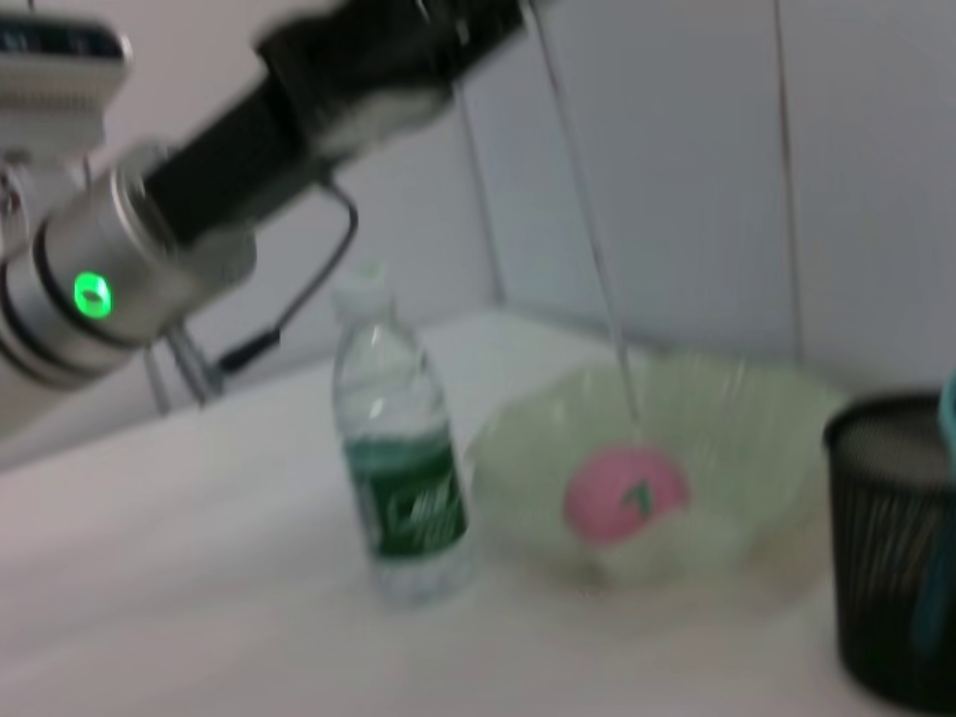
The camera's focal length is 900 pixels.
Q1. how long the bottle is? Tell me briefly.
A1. The length of the bottle is about 7.0 inches.

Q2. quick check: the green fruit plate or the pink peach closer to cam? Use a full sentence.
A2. Of the green fruit plate and the pink peach, the one in front from the camera's view is the pink peach.

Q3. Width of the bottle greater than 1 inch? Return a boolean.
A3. True

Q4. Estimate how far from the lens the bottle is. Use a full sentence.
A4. The estimated depth of the bottle from the camera is 18.3 inches.

